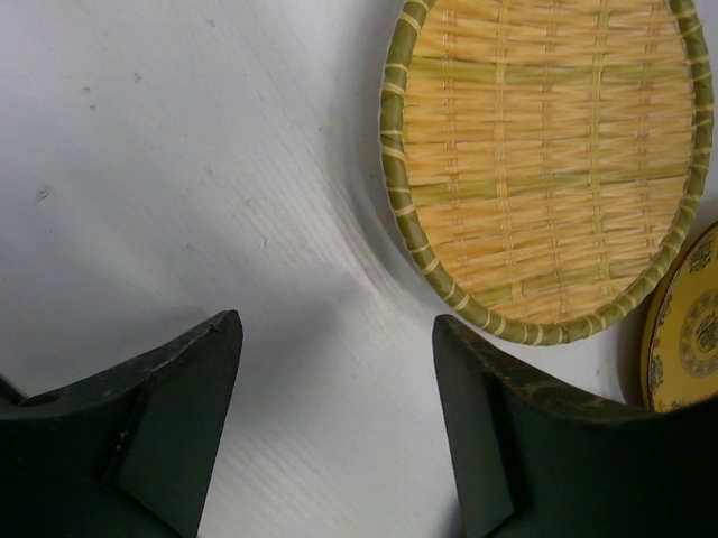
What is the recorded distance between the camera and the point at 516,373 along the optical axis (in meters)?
0.09

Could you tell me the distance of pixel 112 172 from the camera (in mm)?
139

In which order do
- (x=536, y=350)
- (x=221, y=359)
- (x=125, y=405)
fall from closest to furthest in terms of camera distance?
(x=125, y=405) → (x=221, y=359) → (x=536, y=350)

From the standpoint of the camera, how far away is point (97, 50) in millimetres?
133

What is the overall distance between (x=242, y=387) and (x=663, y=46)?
9.39 inches

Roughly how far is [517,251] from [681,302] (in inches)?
5.39

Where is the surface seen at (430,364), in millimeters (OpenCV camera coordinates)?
(35, 41, 195)

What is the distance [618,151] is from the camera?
0.21m

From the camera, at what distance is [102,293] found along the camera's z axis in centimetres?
14.3

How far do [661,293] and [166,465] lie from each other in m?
0.25

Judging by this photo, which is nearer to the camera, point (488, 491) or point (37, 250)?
point (488, 491)

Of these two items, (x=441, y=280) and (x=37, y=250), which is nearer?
(x=37, y=250)

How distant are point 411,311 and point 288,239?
6.1 cm

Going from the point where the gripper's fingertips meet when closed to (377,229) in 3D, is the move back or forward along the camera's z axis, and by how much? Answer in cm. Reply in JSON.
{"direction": "forward", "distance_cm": 2.7}

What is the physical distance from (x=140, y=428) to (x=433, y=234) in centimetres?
11.8

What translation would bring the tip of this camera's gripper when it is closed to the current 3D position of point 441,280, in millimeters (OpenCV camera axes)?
(39, -14, 14)

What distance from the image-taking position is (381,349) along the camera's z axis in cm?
18.5

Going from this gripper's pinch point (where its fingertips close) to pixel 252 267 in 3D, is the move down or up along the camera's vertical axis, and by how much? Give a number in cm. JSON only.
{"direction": "up", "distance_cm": 1.9}

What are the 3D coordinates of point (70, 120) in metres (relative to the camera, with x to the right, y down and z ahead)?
(-0.086, -0.047, 0.133)

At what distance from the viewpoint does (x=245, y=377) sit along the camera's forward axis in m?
0.17

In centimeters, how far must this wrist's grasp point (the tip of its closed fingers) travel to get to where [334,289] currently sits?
2.6

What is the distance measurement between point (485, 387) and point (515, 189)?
124 millimetres

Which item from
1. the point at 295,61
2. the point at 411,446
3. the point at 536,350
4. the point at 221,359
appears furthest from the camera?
the point at 536,350

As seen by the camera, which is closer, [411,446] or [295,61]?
[295,61]

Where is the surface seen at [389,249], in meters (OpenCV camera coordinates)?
(0.016, -0.010, 0.180)

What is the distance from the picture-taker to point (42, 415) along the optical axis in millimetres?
61

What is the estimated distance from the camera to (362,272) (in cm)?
17.7
